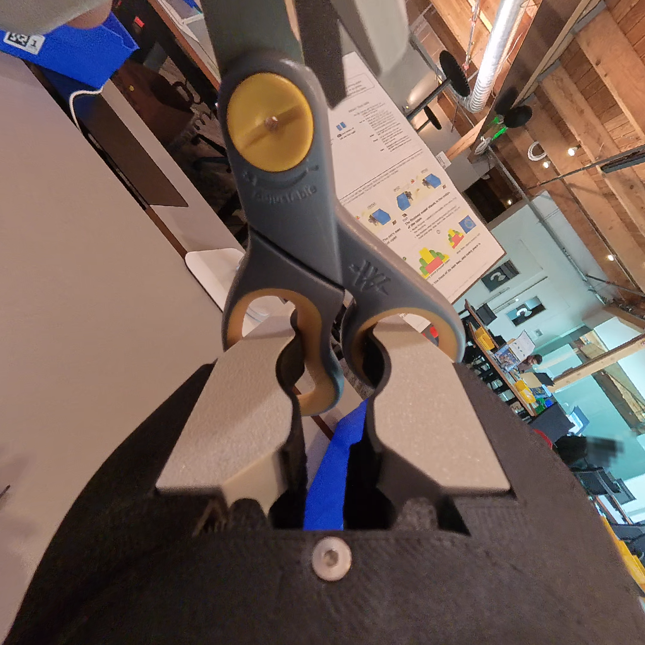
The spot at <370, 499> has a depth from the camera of 37.0 cm.
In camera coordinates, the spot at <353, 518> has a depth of 36.9 cm.
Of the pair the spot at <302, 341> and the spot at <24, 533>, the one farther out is the spot at <24, 533>.
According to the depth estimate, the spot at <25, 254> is 33.5 cm from the camera.
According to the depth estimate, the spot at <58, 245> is 36.8 cm from the camera.
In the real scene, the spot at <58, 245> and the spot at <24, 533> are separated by 27.6 cm, point to point.
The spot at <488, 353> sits 396.3 cm from the camera.
